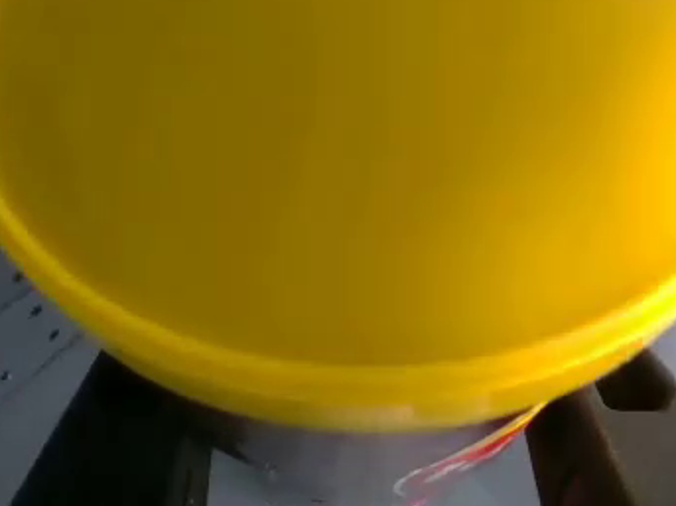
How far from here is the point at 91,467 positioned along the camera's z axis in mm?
72

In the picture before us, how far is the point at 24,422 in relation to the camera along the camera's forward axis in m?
0.27

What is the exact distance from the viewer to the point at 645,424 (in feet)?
0.26

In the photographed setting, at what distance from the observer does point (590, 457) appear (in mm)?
80

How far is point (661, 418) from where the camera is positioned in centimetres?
8.1

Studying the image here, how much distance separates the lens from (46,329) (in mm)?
276
